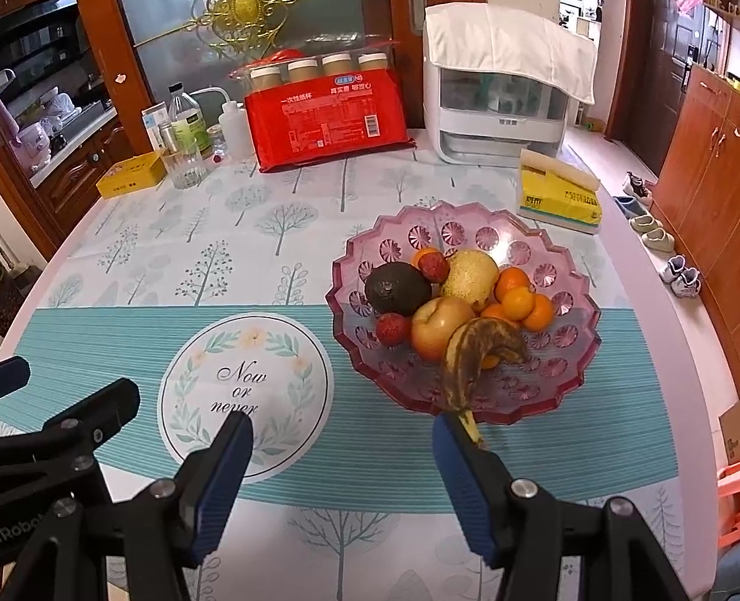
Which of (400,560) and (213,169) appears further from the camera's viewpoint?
(213,169)

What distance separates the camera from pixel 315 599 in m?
0.22

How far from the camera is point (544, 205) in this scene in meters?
0.48

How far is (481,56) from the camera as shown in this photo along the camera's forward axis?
43.1 cm

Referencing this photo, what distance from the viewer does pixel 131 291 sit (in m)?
0.46

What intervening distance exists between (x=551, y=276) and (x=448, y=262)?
128mm

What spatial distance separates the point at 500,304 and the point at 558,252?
0.330 feet

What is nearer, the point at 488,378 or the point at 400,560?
the point at 400,560

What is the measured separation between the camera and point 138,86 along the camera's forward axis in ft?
2.07

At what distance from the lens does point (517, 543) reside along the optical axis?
62 mm

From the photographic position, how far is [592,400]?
0.32 meters

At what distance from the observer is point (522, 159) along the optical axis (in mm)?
483

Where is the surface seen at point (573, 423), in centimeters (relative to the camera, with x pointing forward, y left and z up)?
(30.8, -21.1, -12.1)

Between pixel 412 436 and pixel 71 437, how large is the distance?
11.27 inches

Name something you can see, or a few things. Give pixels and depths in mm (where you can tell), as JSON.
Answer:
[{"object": "browned banana", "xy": [469, 367], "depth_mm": 254}, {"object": "pink glass fruit bowl", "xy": [562, 267]}, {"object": "pale melon", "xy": [469, 271], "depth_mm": 353}, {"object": "avocado", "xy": [396, 289], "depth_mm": 341}, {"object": "apple", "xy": [437, 319], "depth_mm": 318}]

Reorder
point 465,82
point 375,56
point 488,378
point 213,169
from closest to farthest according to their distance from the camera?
point 488,378, point 465,82, point 375,56, point 213,169

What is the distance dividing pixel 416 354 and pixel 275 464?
0.17m

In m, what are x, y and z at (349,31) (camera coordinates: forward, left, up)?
(0.611, 0.030, 0.585)
